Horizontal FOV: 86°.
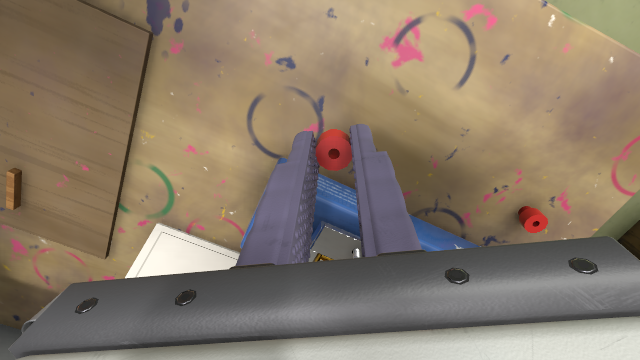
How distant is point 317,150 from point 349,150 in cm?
1.8

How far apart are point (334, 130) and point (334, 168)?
0.022 meters

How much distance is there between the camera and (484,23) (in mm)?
275

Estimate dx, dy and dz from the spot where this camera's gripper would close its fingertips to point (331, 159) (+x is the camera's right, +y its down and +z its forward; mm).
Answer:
(-2, 8, -8)

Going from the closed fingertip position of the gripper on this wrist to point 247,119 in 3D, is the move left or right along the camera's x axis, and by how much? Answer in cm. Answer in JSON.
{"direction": "left", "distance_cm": 7.7}

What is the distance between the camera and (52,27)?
0.286 meters

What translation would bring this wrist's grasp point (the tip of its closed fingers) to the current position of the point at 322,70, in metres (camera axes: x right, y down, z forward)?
(-0.006, -0.075, 0.091)

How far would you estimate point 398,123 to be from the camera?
12.47 inches

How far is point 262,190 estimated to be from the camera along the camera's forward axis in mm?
357

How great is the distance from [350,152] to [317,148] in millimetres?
19

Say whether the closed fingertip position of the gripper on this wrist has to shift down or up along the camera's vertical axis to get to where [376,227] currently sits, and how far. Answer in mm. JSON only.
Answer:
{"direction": "down", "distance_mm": 35}

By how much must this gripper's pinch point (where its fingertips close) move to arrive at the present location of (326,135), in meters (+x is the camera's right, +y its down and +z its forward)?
(-0.005, -0.005, -0.011)

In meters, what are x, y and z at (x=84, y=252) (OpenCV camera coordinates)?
(-0.275, 0.085, 0.398)

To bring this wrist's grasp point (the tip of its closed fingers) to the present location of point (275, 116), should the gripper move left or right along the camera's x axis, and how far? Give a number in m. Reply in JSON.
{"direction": "left", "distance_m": 0.050}

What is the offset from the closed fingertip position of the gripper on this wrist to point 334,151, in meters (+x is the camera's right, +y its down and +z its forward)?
(0.000, 0.003, 0.002)

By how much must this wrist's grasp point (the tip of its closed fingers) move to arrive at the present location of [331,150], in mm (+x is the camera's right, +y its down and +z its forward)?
(-2, 2, 2)

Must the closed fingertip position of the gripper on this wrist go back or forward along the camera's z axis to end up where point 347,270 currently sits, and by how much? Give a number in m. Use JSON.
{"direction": "back", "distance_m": 0.131}

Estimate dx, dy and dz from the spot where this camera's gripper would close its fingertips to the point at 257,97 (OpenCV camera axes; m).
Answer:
(-0.066, -0.055, 0.105)

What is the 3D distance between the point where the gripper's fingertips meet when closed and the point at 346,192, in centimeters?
12.8

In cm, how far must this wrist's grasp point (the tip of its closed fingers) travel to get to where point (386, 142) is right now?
13.2
